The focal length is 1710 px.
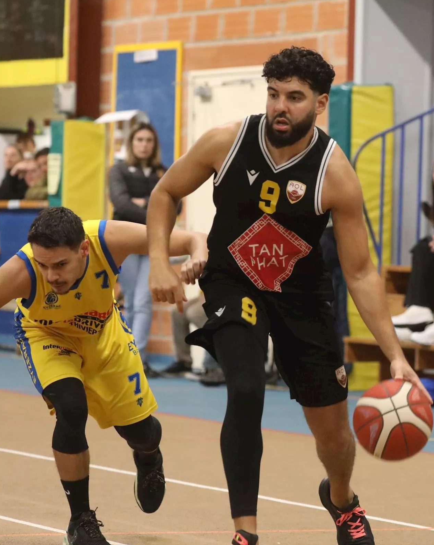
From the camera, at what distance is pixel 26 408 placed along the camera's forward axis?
42.8 ft

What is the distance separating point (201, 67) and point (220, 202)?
37.5 feet

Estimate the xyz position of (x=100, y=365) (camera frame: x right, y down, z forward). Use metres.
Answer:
(-0.49, 0.39, 7.18)

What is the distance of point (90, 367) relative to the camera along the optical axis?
7184mm

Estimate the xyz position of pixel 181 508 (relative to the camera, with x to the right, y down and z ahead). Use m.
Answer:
(-0.17, 1.11, 8.01)

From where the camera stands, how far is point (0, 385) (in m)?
15.1

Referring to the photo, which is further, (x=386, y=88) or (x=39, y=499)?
(x=386, y=88)

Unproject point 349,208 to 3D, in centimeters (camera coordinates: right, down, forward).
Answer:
(46, -22, 594)

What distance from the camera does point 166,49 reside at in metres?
17.8

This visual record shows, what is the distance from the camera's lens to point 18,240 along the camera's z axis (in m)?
18.5

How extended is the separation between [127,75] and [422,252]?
5.87m

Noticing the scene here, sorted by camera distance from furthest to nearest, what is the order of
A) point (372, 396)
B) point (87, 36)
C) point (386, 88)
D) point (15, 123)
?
1. point (15, 123)
2. point (87, 36)
3. point (386, 88)
4. point (372, 396)

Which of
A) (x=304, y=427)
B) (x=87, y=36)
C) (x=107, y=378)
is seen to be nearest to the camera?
(x=107, y=378)

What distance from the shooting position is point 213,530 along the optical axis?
24.0ft

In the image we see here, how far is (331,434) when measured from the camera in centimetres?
615

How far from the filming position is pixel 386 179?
15200mm

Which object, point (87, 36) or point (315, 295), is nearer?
point (315, 295)

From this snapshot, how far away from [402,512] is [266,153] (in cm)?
263

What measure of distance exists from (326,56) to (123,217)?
261cm

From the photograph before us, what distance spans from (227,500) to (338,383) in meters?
2.35

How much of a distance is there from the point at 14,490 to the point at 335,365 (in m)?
2.87

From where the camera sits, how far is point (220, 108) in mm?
16551

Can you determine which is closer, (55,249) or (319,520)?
(55,249)
